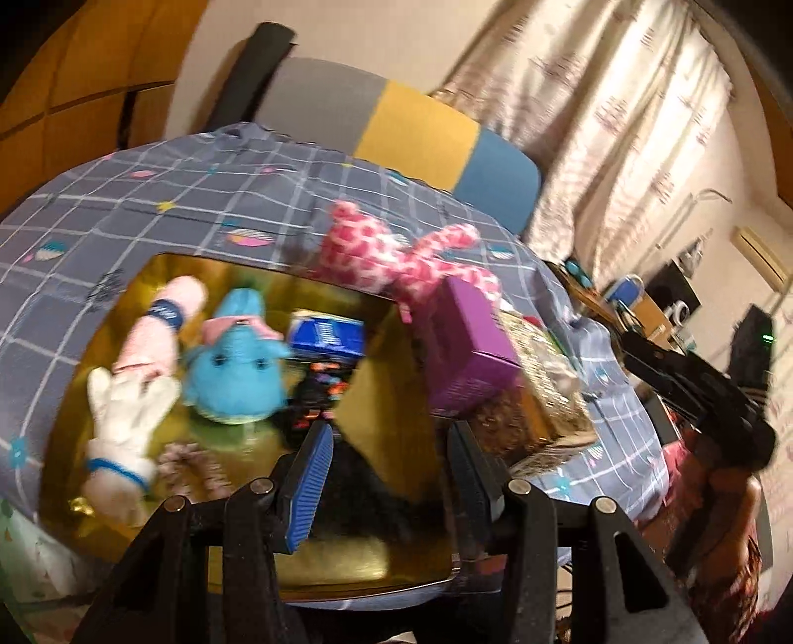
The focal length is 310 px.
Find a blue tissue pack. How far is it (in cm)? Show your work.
Pixel: (317, 336)
Endpoints: (288, 332), (364, 342)
Span in the image = sqrt((364 - 288)^2 + (342 - 332)^2) = 77 px
True span ≈ 7.6 cm
Distance = focal length * true span / span in the image = 310 * 7.6 / 77 = 30.6 cm
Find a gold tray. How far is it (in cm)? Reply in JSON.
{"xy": [384, 412], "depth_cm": 29.2}
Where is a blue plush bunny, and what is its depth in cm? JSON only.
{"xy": [232, 381], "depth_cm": 18.5}
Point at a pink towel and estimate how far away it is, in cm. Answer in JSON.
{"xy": [149, 349], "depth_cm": 17.9}
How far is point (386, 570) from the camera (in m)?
0.184
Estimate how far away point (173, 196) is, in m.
0.378
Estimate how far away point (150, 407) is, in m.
0.163
